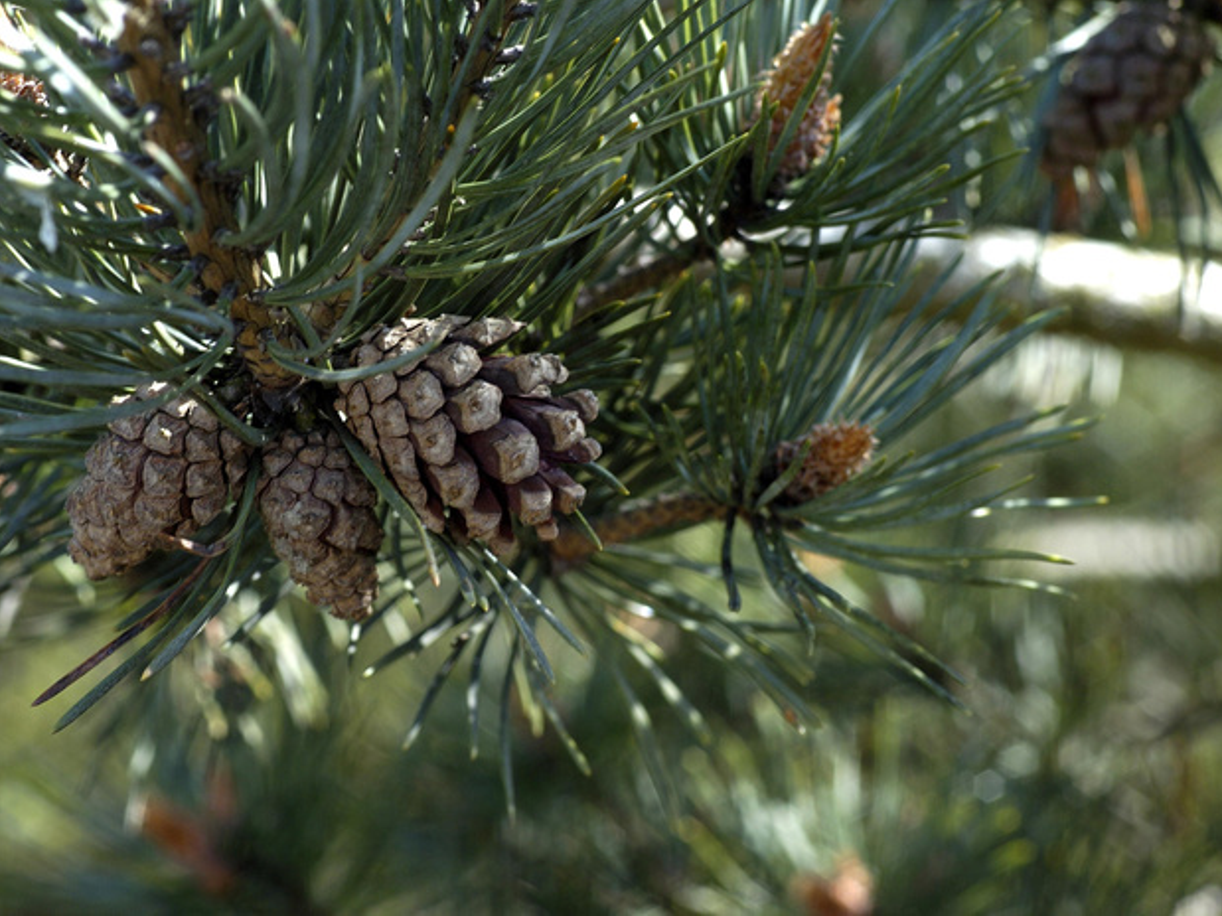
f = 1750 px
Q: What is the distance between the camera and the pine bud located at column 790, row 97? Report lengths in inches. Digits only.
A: 13.8
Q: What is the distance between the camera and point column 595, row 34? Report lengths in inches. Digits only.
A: 12.0
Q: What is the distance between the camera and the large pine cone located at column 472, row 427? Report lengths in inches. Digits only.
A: 11.8
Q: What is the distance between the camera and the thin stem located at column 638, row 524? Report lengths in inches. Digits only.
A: 14.6
